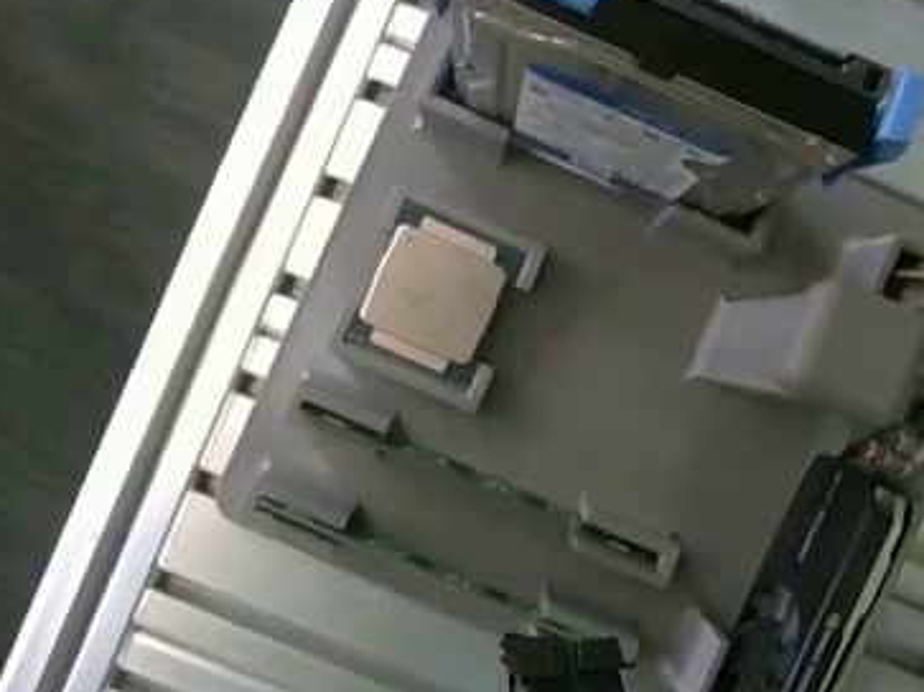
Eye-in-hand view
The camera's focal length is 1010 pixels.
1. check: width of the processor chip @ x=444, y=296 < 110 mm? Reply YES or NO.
YES
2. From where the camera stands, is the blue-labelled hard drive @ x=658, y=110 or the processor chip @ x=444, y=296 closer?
the blue-labelled hard drive
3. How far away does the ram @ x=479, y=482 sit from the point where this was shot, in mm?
359 mm
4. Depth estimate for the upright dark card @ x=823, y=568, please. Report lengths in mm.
306 mm
